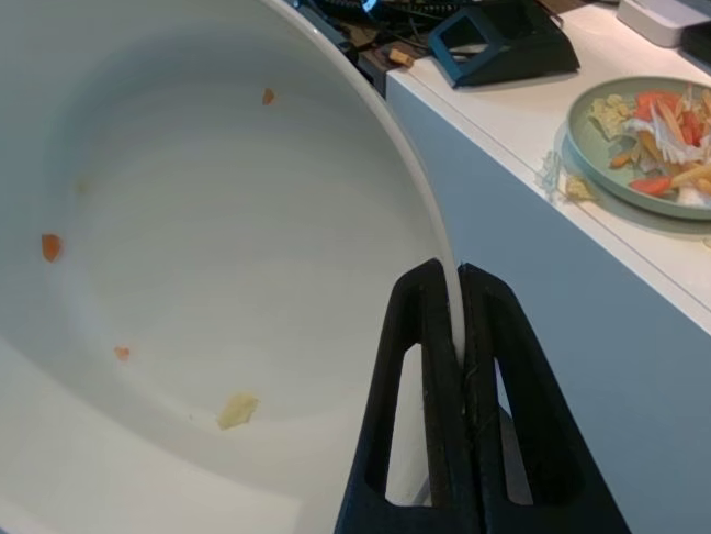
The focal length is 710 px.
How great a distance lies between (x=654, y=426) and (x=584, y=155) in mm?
241

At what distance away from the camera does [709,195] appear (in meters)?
0.567

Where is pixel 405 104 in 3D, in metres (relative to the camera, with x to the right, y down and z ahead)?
(0.052, -0.167, 0.748)

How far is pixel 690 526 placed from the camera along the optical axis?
595mm

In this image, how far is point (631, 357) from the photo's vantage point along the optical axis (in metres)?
0.580

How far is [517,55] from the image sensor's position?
0.708m

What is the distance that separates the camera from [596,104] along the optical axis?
0.674 metres

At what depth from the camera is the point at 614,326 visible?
1.912ft

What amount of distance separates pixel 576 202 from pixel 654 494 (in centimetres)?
27.9

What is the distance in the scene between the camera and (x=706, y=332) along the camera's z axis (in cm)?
49.9

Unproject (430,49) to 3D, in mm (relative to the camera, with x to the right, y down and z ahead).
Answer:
(80, -229, 764)

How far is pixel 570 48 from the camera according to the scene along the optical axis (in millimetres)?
720
